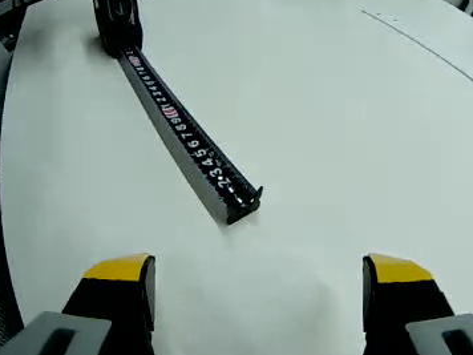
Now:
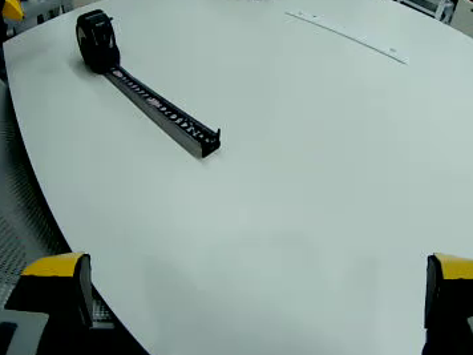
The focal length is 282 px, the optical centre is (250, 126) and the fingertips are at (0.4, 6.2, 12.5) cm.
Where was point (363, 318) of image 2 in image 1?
out of view
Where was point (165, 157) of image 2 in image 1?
[174, 203]
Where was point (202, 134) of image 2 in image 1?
[233, 187]
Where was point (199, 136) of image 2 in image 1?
[228, 189]
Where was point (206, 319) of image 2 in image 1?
out of view
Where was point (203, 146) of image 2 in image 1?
[230, 208]
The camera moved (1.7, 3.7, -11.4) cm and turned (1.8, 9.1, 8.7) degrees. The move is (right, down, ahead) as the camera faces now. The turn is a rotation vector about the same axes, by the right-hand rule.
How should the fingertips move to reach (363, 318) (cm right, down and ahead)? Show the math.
In image 1: out of view, so can't triangulate
Depth: about 16.5 cm
Right of the camera: about 8.6 cm
Down from the camera: about 14.6 cm
Offset = (right, down, depth) - fingertips = (8.6, 14.6, 16.5) - (0.4, 6.2, 12.5) = (8.2, 8.4, 4.0) cm
Between the fingers? no
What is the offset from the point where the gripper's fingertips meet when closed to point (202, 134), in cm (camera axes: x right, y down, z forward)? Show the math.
In image 1: (233, 187)
Lens distortion: small
Without the rotation = (233, 187) rotated by (-1.8, -9.1, -8.7) degrees = (198, 203)
Disparity in y = 203 - 134 = 69 px
Pixels from centre = 203 - 126 = 77 px
Depth = (focal length * move down - pixels from centre * move ahead) / disparity = (282 * 3.7 - 77 * (-11.4)) / 69 = (1043.4 - (-877.8)) / 69 = 1921.2 / 69 = 27.8 cm
Right of the camera = (x - centre x) * depth / focal length = (202 - 250) * 27.8 / 282 = -4.7 cm
Down from the camera = (y - centre y) * depth / focal length = (134 - 126) * 27.8 / 282 = 0.8 cm
Offset = (right, down, depth) - fingertips = (-4.7, 0.8, 27.8) - (0.4, 6.2, 12.5) = (-5.1, -5.4, 15.3) cm
Between the fingers? no
